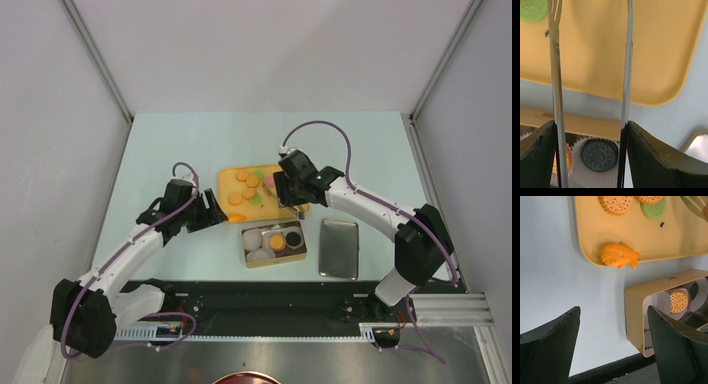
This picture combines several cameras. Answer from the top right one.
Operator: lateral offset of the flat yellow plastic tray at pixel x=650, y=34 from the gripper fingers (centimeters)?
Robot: right 6.3 cm
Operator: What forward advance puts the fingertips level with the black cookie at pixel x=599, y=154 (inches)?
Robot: 1.1 in
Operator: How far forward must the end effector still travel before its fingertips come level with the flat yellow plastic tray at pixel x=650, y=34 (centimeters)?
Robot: 11.5 cm
